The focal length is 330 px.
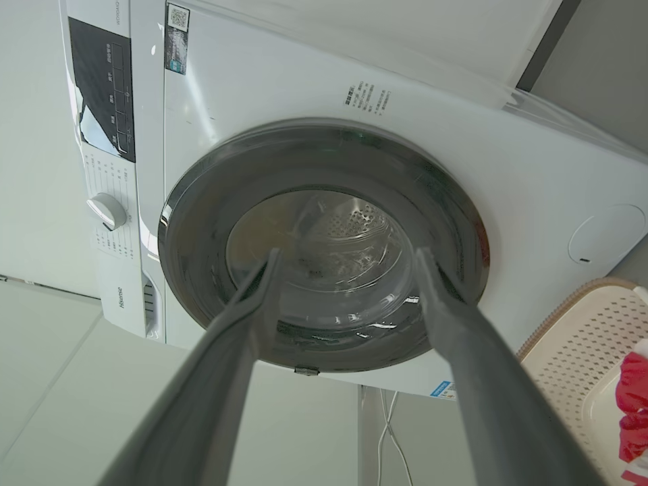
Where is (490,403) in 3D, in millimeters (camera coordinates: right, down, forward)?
(33, 32, 63)

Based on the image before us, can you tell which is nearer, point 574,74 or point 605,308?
point 605,308

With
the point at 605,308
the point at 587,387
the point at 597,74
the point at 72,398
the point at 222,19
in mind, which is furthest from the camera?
the point at 72,398

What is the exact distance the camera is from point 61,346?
1.533 meters

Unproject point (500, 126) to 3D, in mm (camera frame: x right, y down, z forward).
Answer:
(210, -139, 381)

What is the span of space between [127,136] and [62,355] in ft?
5.055

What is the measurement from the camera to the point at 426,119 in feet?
1.261

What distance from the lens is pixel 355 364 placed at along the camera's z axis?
0.638 metres

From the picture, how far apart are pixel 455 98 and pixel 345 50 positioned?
13.7 cm

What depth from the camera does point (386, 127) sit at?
39.3 centimetres

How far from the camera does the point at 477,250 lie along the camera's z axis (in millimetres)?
436

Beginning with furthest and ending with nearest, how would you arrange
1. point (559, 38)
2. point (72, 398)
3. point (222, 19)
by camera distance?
point (72, 398) → point (559, 38) → point (222, 19)

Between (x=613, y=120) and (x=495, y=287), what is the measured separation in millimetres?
418

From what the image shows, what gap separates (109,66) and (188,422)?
0.457 meters

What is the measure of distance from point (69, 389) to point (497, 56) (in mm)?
1942

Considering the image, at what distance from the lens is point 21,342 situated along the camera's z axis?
1459 mm

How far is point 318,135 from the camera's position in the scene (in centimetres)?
36.1

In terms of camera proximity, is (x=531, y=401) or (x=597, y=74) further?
(x=597, y=74)

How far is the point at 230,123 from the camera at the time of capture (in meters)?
0.407

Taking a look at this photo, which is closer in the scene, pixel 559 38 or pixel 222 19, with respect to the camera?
pixel 222 19

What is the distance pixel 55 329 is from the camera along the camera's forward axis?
5.081 feet

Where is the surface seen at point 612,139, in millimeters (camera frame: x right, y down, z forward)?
(477, -172, 508)

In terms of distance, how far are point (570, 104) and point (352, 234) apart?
2.030 feet
